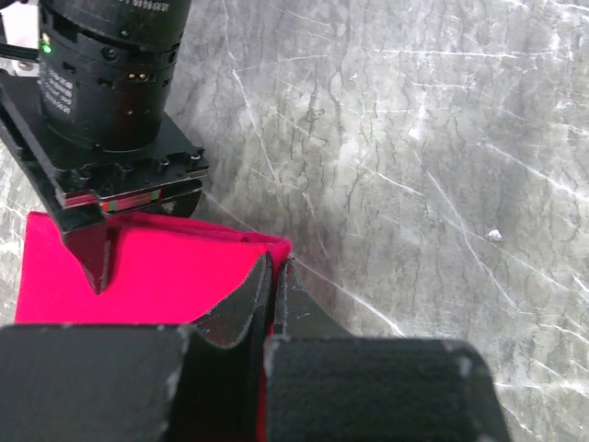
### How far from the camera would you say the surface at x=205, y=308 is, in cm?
21

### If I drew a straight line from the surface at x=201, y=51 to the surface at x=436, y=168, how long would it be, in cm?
19

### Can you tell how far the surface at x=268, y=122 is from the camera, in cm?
25

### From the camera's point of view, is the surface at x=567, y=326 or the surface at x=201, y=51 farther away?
surface at x=201, y=51

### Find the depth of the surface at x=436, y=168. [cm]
23

